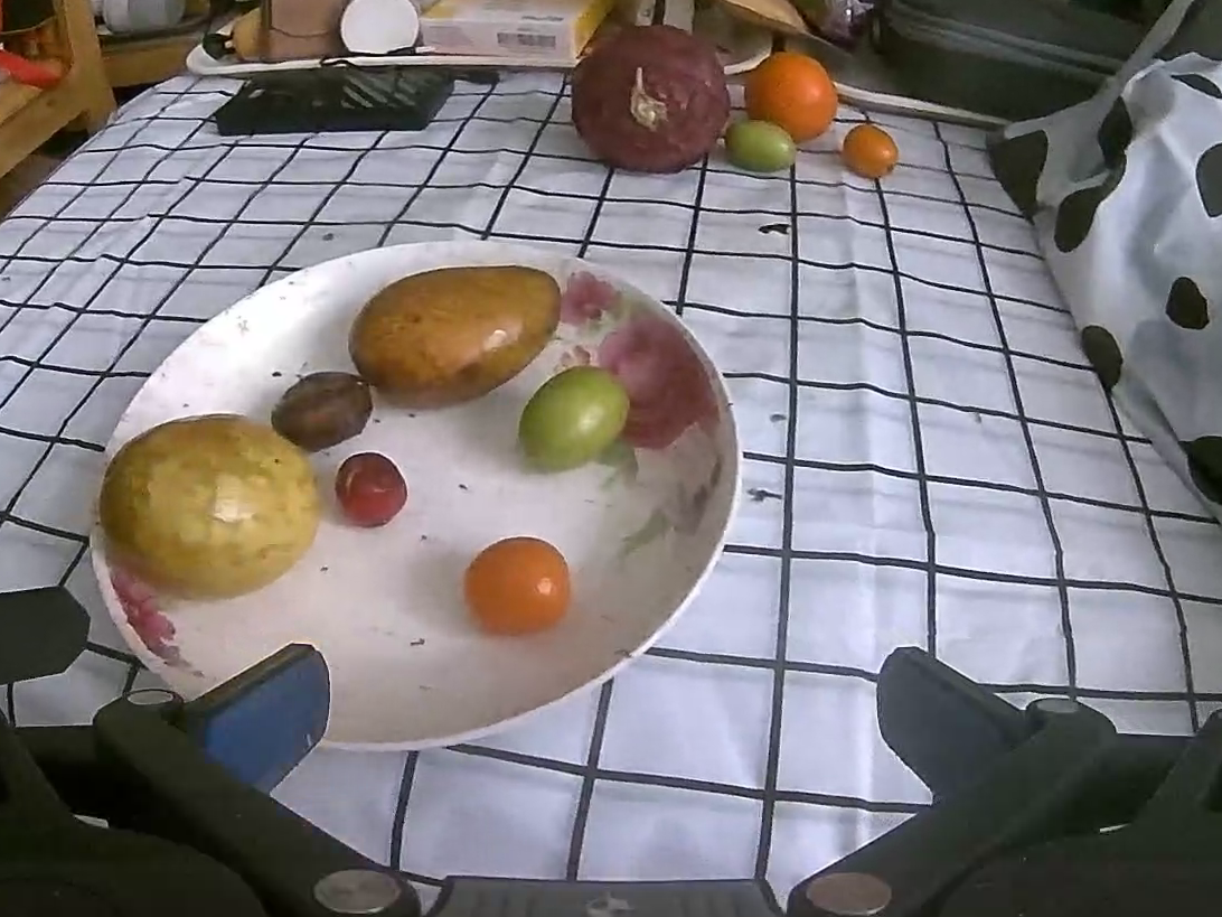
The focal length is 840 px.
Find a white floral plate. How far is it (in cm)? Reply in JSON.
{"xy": [685, 555], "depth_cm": 22.8}
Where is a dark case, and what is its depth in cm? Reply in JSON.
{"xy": [987, 29], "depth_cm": 40.6}
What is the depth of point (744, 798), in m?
0.201
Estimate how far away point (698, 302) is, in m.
0.338
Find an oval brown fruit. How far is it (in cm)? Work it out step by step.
Position in the image: (453, 334)
Endpoints: (350, 340), (553, 334)
Apparent size = √((553 - 350)² + (340 - 334)²) = 203 px
Physical size ≈ 6.9 cm
Depth = focal length × physical size / apparent size = 840 × 6.9 / 203 = 28.6 cm
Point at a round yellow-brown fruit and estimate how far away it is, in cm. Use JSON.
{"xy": [209, 505], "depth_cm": 20.0}
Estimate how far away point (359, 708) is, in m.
0.204
